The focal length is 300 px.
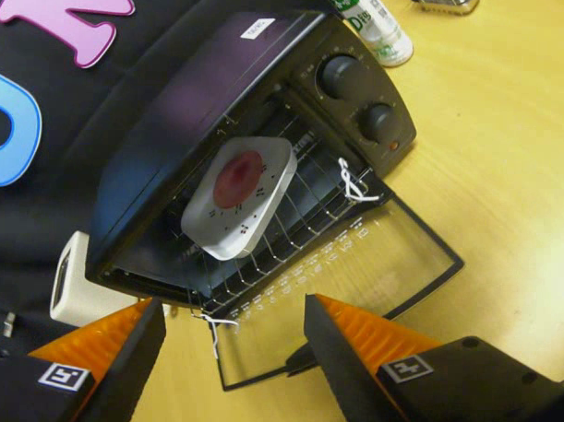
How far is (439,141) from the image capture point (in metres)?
0.28

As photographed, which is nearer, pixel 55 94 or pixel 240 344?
pixel 240 344

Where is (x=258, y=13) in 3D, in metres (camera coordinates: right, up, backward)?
(-0.016, 0.228, -0.243)

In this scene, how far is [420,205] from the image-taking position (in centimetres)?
27.6

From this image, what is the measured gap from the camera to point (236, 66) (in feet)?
0.66

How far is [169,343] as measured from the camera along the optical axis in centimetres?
40.3

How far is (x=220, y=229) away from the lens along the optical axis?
30.6cm

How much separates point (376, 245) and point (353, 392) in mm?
218

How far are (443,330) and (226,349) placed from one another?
0.25 meters

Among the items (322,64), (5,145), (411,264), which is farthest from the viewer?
(5,145)

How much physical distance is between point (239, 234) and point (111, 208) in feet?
0.42

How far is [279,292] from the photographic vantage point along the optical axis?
1.085ft

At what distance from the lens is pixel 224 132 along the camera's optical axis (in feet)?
0.62

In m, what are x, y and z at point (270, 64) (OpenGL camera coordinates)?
(-0.004, 0.107, -0.171)

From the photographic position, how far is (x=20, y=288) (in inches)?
25.69

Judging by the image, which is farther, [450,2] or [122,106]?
[122,106]

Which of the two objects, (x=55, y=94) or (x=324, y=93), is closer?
(x=324, y=93)

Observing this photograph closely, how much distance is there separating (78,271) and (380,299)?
46.6 cm

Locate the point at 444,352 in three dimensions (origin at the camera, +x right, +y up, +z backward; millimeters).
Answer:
(56, -55, -79)

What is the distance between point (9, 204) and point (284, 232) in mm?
705

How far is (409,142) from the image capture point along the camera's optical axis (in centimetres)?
28.1

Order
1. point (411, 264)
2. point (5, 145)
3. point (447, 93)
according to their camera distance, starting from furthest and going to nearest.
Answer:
point (5, 145), point (447, 93), point (411, 264)

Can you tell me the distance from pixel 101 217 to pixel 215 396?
28.9cm
